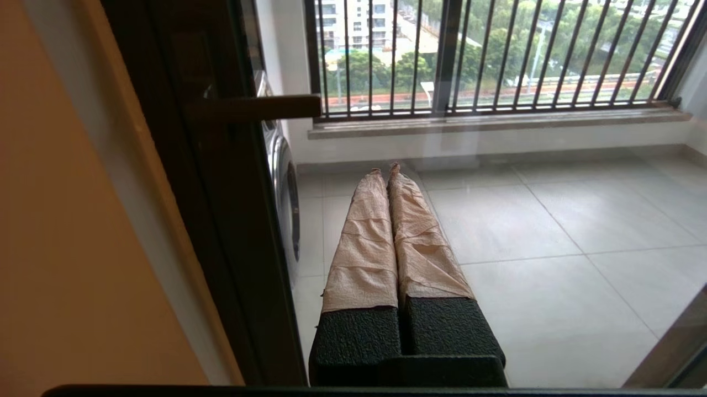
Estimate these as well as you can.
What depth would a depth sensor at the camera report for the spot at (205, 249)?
approx. 311 mm
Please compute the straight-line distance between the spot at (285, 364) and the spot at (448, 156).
approx. 2238 mm
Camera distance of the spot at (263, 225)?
approx. 330 mm
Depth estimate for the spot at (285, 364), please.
approx. 460 mm
